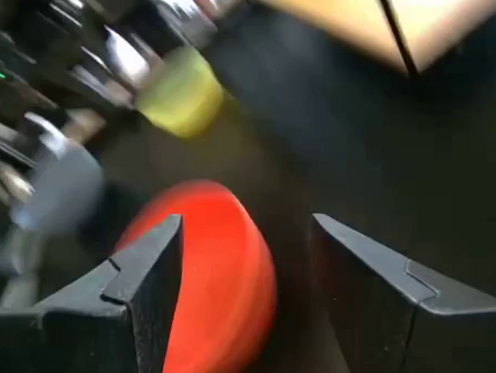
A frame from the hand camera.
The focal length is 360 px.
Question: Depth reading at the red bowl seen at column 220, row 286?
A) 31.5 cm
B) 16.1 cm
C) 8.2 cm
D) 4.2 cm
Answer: A

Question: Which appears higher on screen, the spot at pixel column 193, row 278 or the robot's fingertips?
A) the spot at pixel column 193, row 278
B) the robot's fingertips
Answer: B

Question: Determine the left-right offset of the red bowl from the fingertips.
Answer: 1.2 cm to the left

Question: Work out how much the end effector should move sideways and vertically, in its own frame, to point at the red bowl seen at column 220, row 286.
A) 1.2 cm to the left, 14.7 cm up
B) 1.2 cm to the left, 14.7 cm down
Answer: B

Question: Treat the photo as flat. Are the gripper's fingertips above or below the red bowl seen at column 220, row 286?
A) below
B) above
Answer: B

